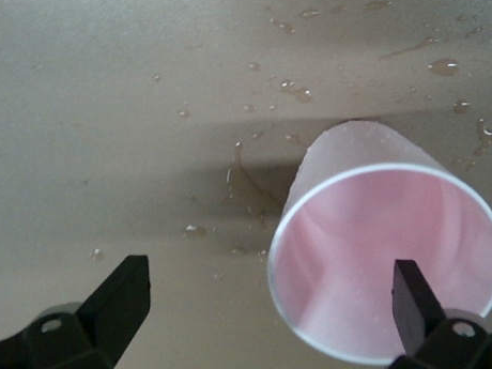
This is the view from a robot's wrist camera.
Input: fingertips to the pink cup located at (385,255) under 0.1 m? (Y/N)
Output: Y.
